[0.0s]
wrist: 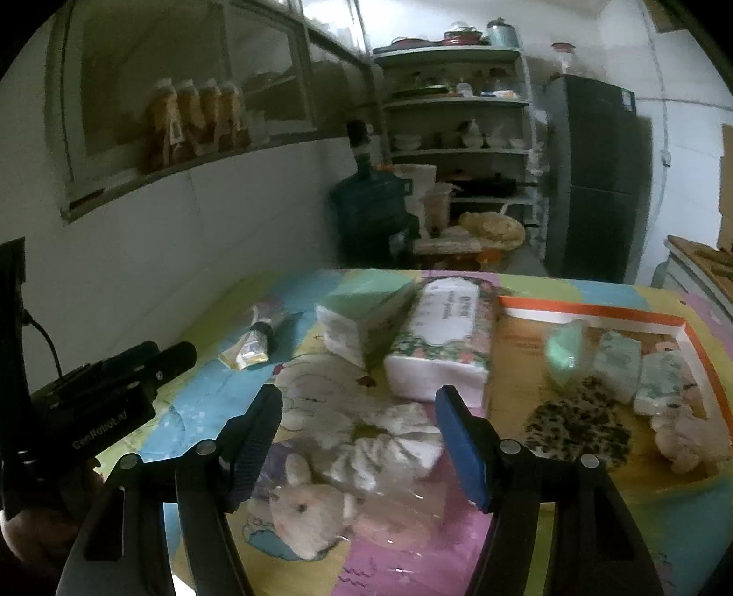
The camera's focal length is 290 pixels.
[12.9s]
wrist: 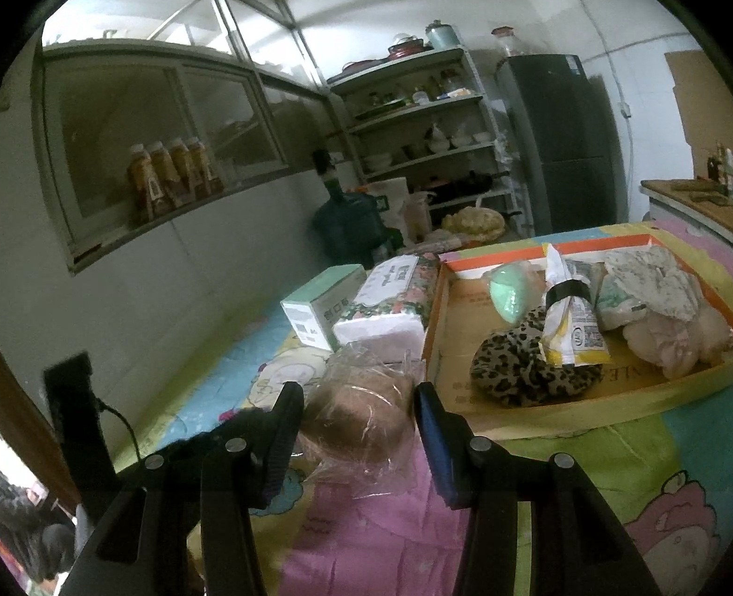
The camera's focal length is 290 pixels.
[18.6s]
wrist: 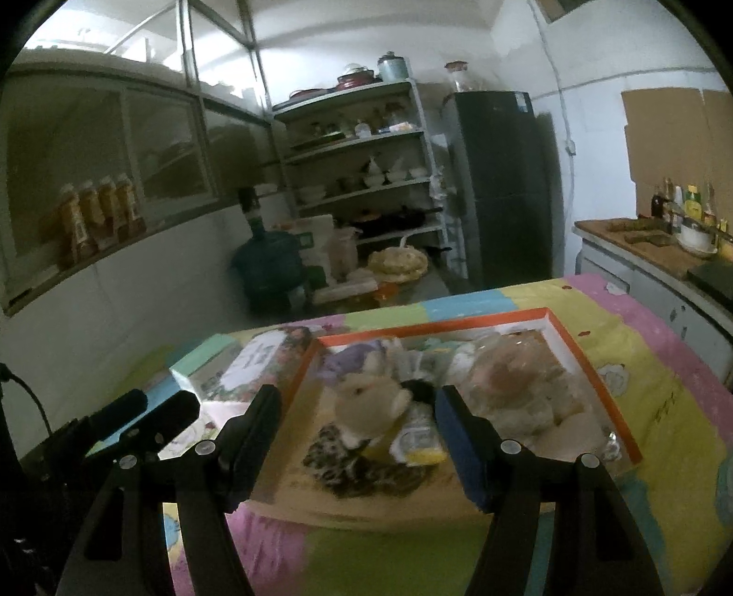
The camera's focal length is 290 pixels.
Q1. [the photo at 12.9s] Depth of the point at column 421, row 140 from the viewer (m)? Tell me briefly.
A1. 1.876 m from the camera.

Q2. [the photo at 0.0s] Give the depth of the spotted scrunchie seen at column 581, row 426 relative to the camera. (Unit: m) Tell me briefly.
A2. Around 0.154 m.

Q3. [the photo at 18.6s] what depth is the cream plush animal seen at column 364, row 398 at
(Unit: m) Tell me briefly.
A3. About 0.195 m from the camera.

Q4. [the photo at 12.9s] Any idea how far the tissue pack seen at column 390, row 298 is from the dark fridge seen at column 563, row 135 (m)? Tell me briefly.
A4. roughly 1.872 m

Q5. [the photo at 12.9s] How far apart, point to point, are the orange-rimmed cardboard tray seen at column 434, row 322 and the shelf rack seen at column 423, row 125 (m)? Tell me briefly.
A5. They're about 2.068 m apart.

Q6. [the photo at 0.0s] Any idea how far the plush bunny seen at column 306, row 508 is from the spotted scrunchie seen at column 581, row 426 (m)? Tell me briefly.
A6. roughly 0.203 m

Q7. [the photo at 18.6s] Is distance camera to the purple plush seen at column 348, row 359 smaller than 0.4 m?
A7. Yes

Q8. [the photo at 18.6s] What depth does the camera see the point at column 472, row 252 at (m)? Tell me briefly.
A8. About 1.984 m from the camera.

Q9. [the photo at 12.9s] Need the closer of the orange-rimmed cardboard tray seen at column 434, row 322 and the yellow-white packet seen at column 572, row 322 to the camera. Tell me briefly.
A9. The yellow-white packet is nearer.

